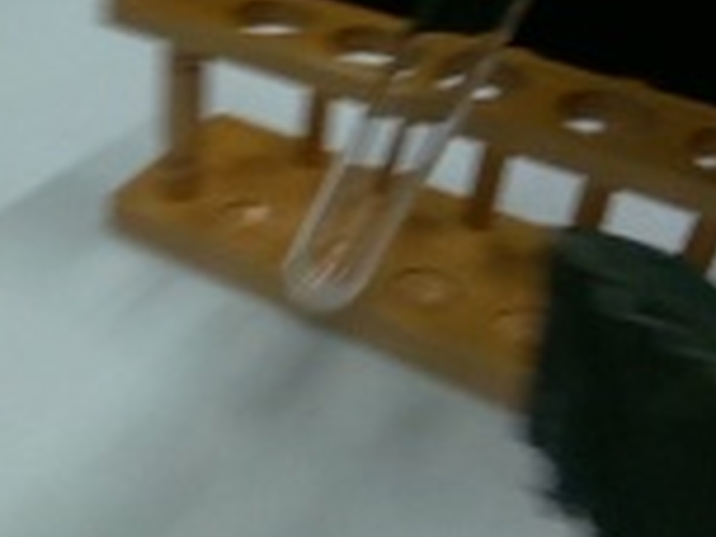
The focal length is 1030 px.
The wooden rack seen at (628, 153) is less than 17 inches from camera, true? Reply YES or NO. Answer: YES.
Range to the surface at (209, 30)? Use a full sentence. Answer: The depth of the surface at (209, 30) is 10.9 inches.
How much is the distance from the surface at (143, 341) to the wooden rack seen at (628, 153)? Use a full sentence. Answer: The actual distance between the surface at (143, 341) and the wooden rack seen at (628, 153) is close to 5.5 inches.
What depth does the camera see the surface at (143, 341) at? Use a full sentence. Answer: Measured from the camera, the surface at (143, 341) is 11.7 inches away.
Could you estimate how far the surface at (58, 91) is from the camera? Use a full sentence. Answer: The camera is separated from the surface at (58, 91) by 15.8 inches.
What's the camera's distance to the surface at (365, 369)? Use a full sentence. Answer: The estimated depth of the surface at (365, 369) from the camera is 11.9 inches.
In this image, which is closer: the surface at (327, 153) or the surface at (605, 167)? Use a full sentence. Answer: Looking at the surface at (327, 153) and the surface at (605, 167), what sits nearer the lens is the surface at (605, 167).
